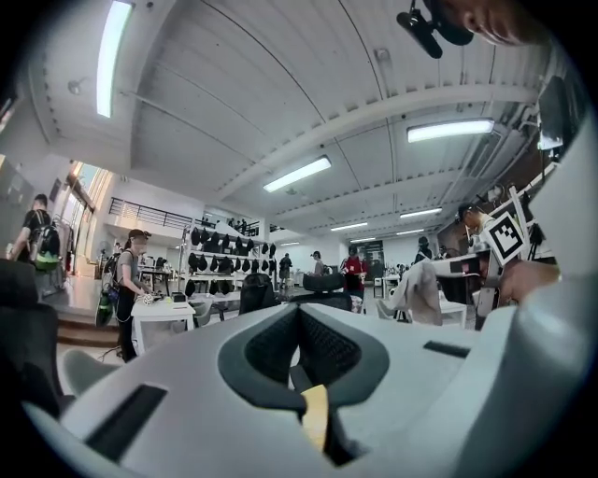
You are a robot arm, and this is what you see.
The point at (249, 161) is how far from the camera? Measure in meters. No need to be exact. Tell me briefly. About 2.1 m from the camera.
Roughly how far is the point at (394, 206) from the point at (249, 161) in the actual scene? Measure in meters. No need to be exact. Tell me briefly. They're about 4.1 m apart.
How much distance separates the camera from the point at (275, 105)? Measure in meters. No need to be exact. Tell me briefly. Somewhere near 1.2 m.
i need the depth for the point at (421, 225)
Measure in meters. No need to be exact. Tell me briefly. That's 4.0 m.
Depth to the point at (368, 150), please. Measure in meters. No need to be exact. Tell me briefly. I'd estimate 1.9 m.
